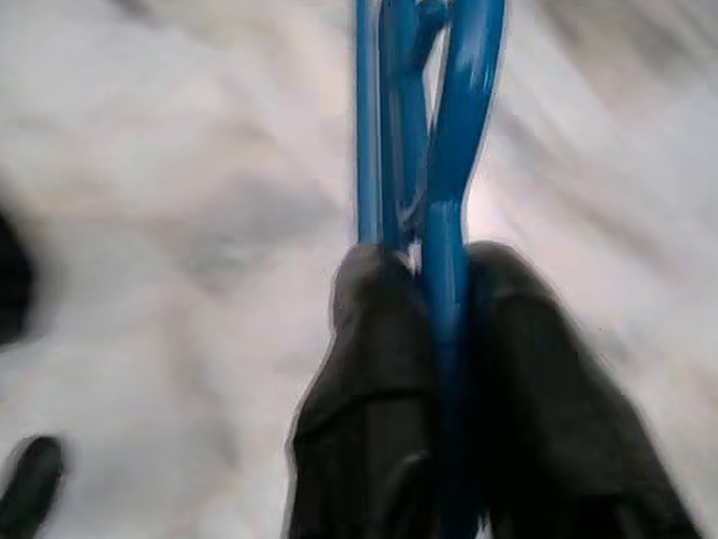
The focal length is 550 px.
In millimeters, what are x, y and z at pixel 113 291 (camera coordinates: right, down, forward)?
(-366, 33, 812)

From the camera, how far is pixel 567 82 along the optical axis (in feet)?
3.12

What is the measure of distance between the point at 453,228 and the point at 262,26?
96.8cm

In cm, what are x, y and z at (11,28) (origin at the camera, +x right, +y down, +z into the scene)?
(-57.3, -39.6, 90.4)

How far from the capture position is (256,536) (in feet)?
2.21

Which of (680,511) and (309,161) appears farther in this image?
(309,161)

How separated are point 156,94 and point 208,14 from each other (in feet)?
0.59

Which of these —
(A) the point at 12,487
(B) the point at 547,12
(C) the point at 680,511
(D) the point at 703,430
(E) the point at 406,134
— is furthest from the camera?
(B) the point at 547,12

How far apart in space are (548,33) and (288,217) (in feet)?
1.93

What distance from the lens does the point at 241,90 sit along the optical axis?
0.90 metres

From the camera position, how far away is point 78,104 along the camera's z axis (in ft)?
2.87

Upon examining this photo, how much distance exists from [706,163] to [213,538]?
37.73 inches

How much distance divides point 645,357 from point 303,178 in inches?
23.19

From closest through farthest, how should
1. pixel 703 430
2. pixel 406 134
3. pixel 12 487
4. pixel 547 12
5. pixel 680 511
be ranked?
pixel 680 511
pixel 406 134
pixel 12 487
pixel 703 430
pixel 547 12

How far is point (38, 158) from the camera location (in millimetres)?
848

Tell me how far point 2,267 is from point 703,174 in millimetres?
1100

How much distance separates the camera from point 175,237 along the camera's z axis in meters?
0.83

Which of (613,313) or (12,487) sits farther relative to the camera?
(613,313)

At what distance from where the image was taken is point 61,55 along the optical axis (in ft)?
2.94

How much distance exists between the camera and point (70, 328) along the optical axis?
2.622 ft

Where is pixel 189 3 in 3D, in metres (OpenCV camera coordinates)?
(-0.293, -0.460, 0.945)

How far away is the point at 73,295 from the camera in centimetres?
81.0

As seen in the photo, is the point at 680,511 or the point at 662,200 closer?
the point at 680,511
